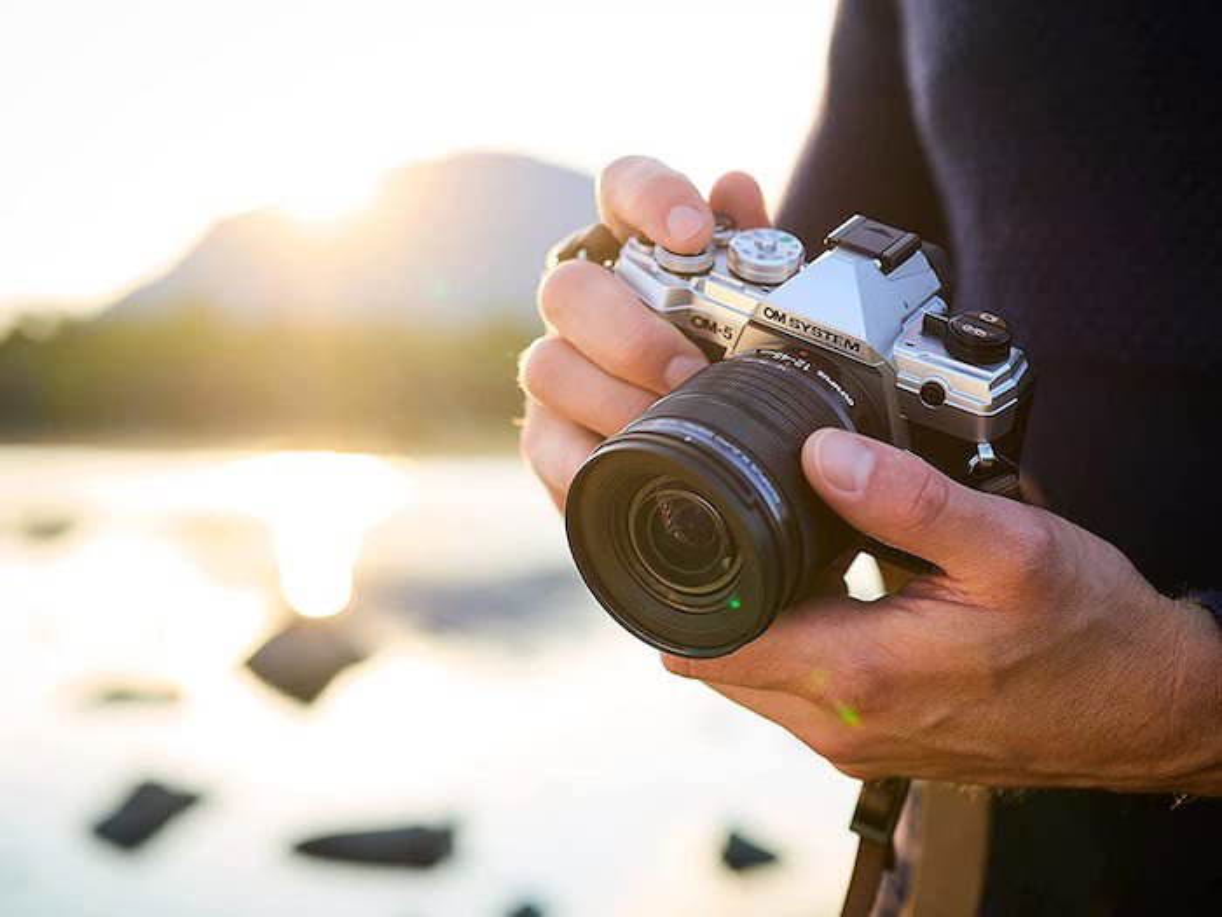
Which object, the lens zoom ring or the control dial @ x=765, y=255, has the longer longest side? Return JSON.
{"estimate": "lens zoom ring"}
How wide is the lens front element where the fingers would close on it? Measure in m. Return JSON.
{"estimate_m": 0.034}
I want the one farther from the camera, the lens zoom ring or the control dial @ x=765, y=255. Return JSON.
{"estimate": "control dial"}
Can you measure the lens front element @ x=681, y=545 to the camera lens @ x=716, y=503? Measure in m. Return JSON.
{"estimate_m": 0.034}
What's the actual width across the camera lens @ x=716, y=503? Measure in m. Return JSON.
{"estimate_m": 0.058}
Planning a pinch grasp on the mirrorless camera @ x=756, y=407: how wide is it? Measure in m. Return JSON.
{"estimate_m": 0.119}
